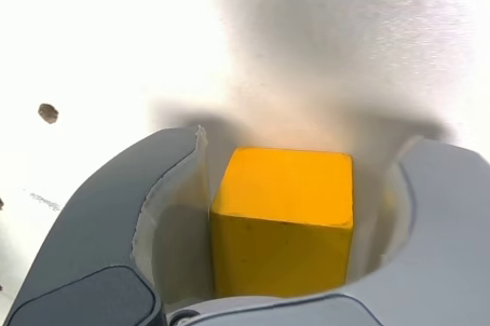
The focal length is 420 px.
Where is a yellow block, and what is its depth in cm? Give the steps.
Location: (282, 209)
Endpoints: (211, 222), (352, 222)
Span in pixels = 352 − 211 = 141 px
Physical span ≈ 3.9 cm
Distance = focal length × physical span ÷ span in pixels = 420 × 3.9 ÷ 141 = 11.6 cm
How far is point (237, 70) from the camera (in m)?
0.138
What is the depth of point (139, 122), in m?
0.160
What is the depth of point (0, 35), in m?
0.155
